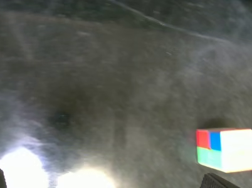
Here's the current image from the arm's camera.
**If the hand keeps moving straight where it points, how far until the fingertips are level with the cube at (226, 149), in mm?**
136

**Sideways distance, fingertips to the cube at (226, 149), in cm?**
15.5 to the right

